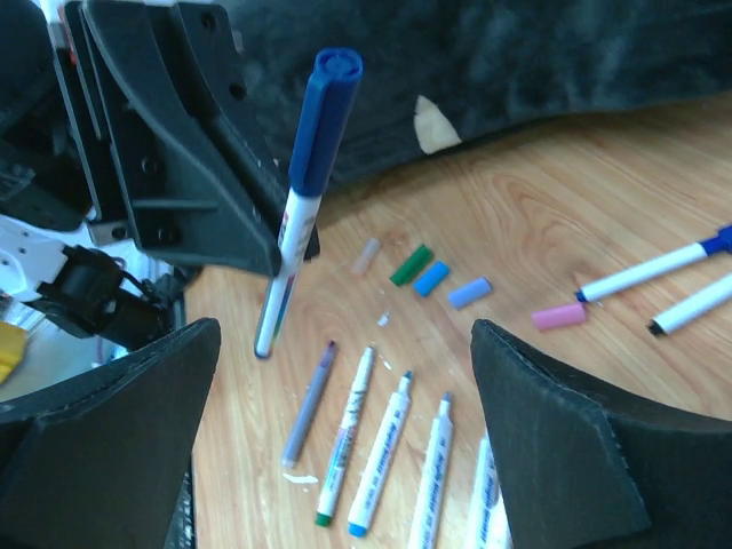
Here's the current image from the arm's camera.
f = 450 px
how far do I still have to push forward to be even with the white marker seen at (395, 416)
A) 4cm
B) 2cm
Answer:
A)
Sideways, where's the pink cap seen at (573, 313) compared to the fingertips?
A) left by 14cm
B) right by 14cm
Answer:
B)
At what distance from the camera does the pink cap seen at (573, 313) appear?
A) 27cm
B) 4cm
C) 7cm
D) 14cm
Answer:
A)
teleop check: sideways distance from claw to the white marker seen at (395, 416)?
A) right by 3cm
B) left by 3cm
Answer:
A)
